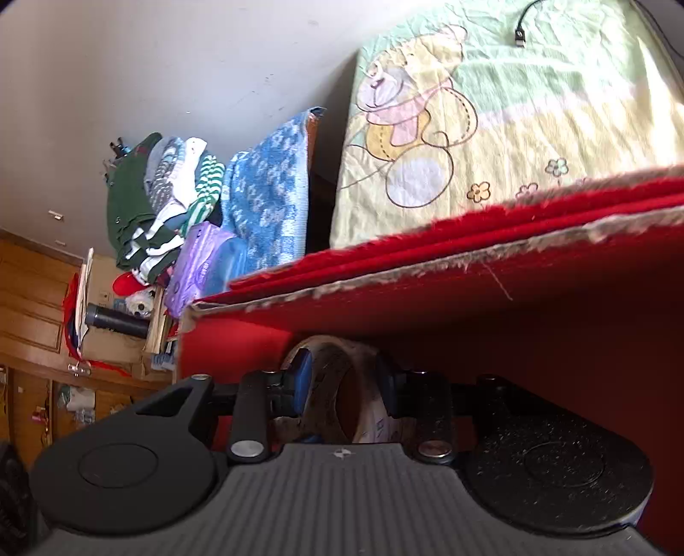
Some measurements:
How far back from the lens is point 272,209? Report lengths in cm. 42.9
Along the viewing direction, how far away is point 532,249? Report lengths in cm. 5.6
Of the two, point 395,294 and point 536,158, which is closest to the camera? point 395,294
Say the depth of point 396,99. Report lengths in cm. 29.9
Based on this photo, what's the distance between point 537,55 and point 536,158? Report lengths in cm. 11.9
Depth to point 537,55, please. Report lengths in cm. 19.1
